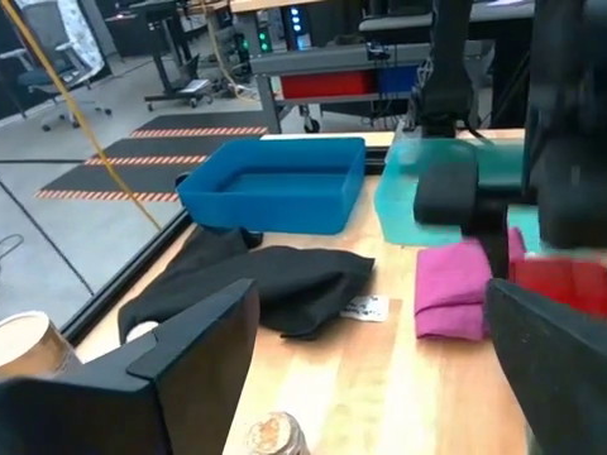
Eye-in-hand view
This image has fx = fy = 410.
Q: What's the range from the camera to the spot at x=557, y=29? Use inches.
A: approx. 7.5 in
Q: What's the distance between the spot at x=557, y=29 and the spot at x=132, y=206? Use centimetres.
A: approx. 280.8 cm
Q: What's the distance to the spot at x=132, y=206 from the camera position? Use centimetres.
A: approx. 271.8 cm
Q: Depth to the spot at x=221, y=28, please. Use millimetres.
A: approx. 4525 mm
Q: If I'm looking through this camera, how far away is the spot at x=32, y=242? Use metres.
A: approx. 2.550 m
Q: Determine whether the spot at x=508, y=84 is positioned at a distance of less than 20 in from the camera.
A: no
